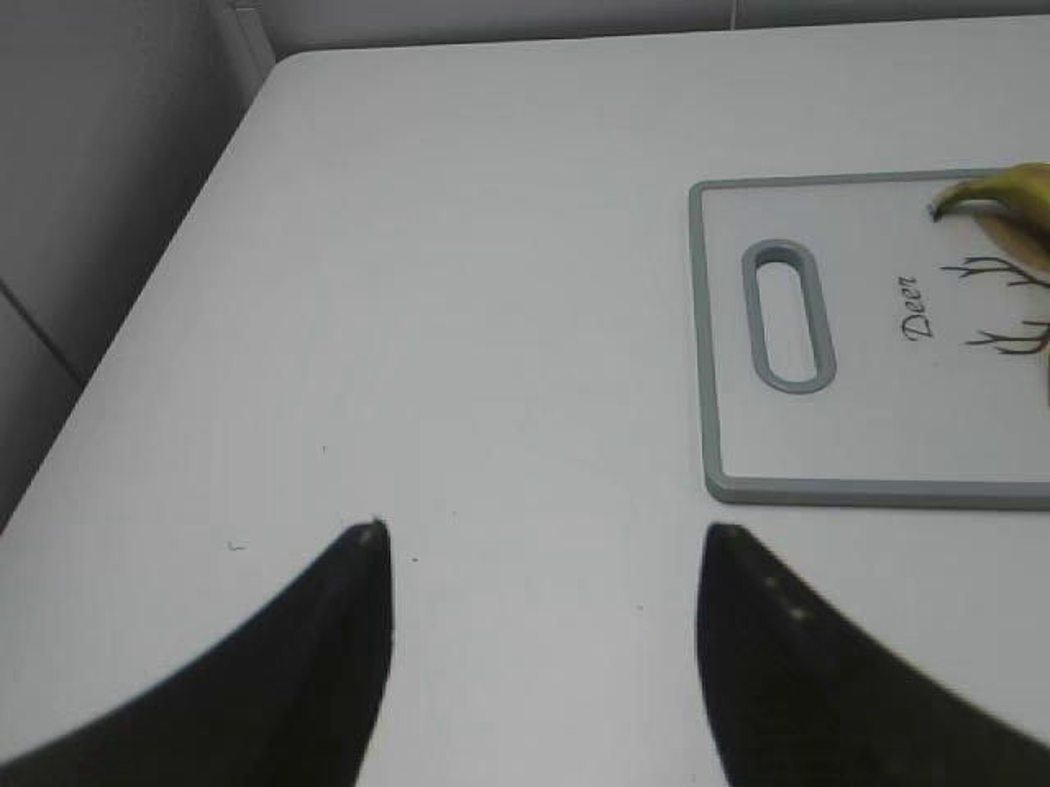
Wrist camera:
Query: Quick one: is the handle under 0.096 m wide?
(1) No (2) Yes
Result: 2
